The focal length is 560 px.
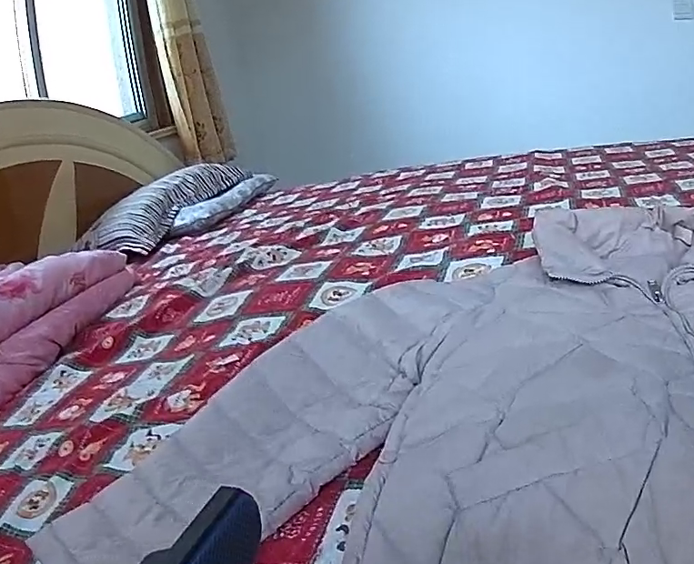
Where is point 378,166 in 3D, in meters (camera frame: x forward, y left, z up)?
(2.621, -0.137, 0.543)

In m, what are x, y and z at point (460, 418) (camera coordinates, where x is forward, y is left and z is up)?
(0.365, -0.075, -0.093)

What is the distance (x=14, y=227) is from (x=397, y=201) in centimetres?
106.6

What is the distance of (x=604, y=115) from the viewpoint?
220.7cm

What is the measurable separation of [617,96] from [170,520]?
7.905 ft

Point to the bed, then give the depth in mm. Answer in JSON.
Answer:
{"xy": [484, 195], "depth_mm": 1132}

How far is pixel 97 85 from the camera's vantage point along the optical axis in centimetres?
191.6

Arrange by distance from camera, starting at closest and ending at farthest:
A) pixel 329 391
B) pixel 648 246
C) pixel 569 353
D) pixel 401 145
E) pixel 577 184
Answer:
pixel 569 353 < pixel 329 391 < pixel 648 246 < pixel 577 184 < pixel 401 145

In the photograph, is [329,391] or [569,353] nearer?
[569,353]

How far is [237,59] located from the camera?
8.679ft

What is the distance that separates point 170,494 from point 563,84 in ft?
7.681

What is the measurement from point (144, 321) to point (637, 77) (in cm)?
220.2

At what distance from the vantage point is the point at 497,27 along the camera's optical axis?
2.225 m

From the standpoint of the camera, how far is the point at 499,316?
1.612ft

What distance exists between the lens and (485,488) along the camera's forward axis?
0.297 meters

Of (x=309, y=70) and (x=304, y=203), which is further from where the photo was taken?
(x=309, y=70)

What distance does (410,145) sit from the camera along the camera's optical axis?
254.0cm

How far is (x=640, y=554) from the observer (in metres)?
0.221
